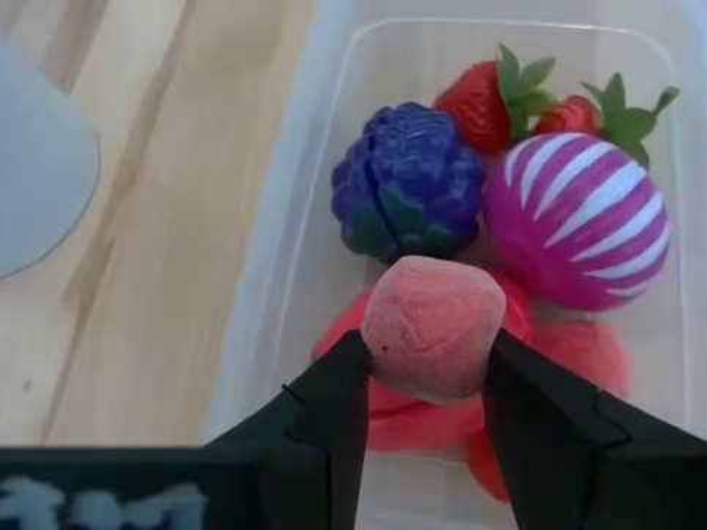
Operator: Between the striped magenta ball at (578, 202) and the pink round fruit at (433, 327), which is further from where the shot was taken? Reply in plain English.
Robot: The striped magenta ball is more distant.
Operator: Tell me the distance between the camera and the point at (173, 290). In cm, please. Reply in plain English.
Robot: That's 18.4 centimeters.
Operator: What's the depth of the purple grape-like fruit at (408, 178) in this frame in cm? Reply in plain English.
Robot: It's roughly 13.3 centimeters from the lens.
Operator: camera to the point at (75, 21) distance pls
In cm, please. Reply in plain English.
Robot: About 24.1 centimeters from the camera.
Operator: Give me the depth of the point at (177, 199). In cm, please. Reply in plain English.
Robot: I'd estimate 19.8 centimeters.
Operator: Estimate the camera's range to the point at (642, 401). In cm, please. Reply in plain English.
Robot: Roughly 14.7 centimeters from the viewpoint.
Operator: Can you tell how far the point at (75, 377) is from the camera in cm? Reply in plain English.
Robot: The camera is 17.8 centimeters from the point at (75, 377).
